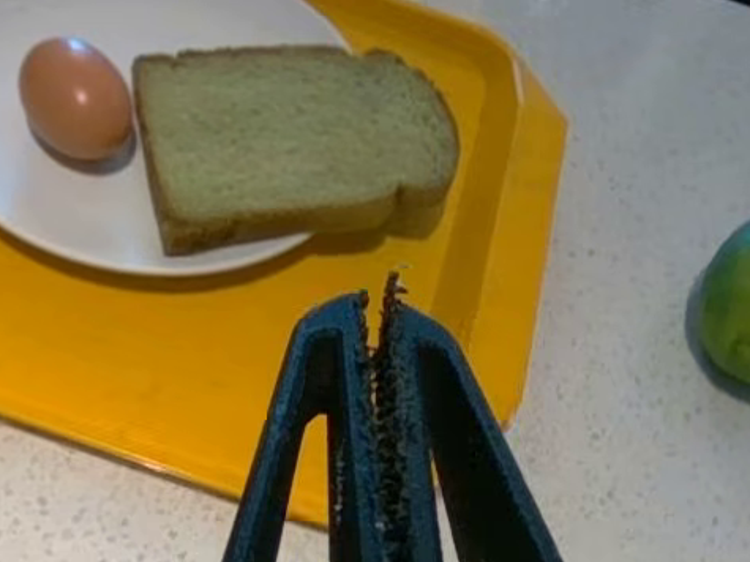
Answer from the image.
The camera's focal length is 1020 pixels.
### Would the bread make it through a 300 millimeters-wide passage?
Yes

